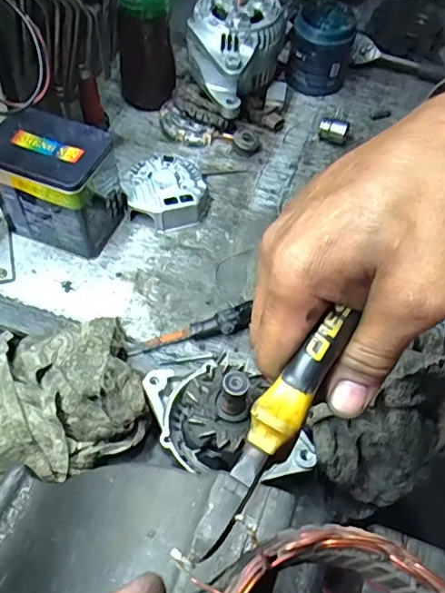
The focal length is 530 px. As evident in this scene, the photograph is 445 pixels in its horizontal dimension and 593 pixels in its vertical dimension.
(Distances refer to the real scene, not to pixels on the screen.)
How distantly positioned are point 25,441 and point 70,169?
28.8 cm

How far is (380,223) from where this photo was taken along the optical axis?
0.638ft

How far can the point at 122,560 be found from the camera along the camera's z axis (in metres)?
0.269

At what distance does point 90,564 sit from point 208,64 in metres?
0.658

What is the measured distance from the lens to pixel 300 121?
835 mm

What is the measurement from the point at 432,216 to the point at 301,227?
0.048 m

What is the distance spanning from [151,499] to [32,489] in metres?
0.115

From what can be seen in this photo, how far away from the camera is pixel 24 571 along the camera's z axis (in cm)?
29.8

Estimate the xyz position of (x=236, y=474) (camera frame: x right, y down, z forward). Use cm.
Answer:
(0.6, 7.2, 21.0)

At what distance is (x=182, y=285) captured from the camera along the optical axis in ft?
2.134

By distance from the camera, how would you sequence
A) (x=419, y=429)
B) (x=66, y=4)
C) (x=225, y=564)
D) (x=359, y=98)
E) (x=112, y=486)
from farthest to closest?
(x=359, y=98)
(x=66, y=4)
(x=419, y=429)
(x=112, y=486)
(x=225, y=564)

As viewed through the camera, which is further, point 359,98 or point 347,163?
point 359,98

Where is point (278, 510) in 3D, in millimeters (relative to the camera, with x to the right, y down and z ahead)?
(29, 111, 270)

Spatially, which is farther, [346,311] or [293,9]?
[293,9]

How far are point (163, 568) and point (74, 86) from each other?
595 millimetres

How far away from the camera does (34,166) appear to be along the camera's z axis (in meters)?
0.569

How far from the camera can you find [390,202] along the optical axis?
0.644ft

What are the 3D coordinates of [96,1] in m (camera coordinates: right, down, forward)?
(-0.127, -0.297, 0.550)

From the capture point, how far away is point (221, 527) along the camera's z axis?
200 mm

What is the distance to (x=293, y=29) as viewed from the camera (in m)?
0.824

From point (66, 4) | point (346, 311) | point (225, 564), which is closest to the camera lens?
point (346, 311)

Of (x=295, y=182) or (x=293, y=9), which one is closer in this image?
(x=295, y=182)

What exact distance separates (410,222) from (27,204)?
0.518m
